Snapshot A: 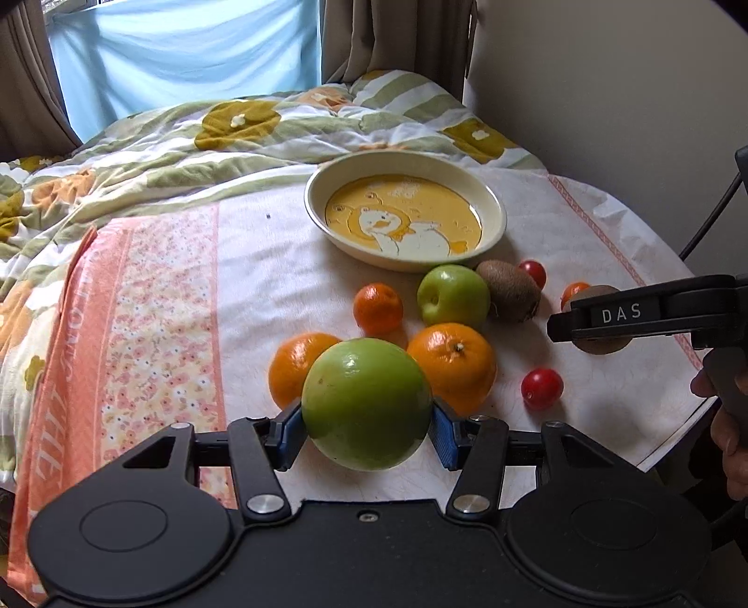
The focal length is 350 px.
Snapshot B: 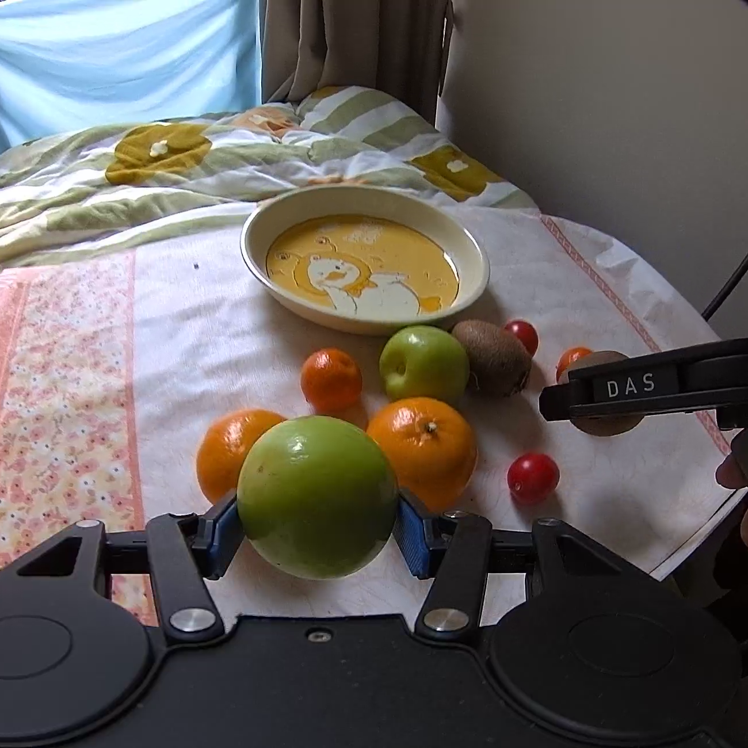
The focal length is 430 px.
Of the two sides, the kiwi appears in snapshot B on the right.
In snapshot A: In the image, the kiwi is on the right.
